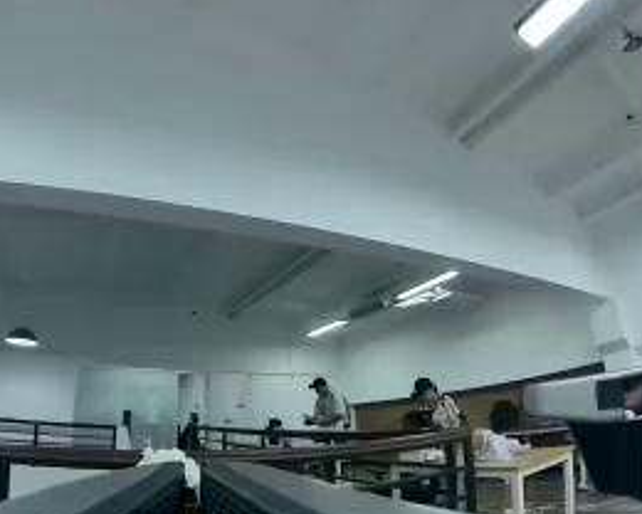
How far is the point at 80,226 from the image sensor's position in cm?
390.9

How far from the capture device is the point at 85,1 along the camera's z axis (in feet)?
6.410

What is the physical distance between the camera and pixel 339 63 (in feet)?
9.880

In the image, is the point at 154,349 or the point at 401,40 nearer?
the point at 401,40

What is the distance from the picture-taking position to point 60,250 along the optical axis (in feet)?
13.948

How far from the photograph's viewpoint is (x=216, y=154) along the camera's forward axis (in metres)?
1.995

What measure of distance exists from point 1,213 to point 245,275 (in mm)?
3699

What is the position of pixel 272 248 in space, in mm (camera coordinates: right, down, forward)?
(-666, -127, 5314)

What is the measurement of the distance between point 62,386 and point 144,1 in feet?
20.193

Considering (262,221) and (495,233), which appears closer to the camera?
(262,221)

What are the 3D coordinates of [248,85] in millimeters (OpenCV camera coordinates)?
(-435, -1164, 2404)

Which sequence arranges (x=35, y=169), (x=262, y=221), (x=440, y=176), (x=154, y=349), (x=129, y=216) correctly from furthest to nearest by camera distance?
(x=154, y=349), (x=440, y=176), (x=262, y=221), (x=129, y=216), (x=35, y=169)

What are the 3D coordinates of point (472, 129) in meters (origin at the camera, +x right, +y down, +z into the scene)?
(1.473, -1.189, 3.625)

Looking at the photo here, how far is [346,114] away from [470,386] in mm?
4888

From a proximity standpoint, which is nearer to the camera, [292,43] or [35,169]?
[35,169]

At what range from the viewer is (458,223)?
3.024m

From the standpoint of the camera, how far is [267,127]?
2.326 metres

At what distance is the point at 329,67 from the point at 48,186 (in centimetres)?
243.5

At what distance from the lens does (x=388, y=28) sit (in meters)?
2.824

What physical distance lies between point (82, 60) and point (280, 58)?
1.442 m

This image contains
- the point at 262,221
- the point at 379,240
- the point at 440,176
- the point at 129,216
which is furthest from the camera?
the point at 440,176

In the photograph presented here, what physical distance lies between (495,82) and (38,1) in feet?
12.387

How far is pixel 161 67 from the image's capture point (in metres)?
2.069
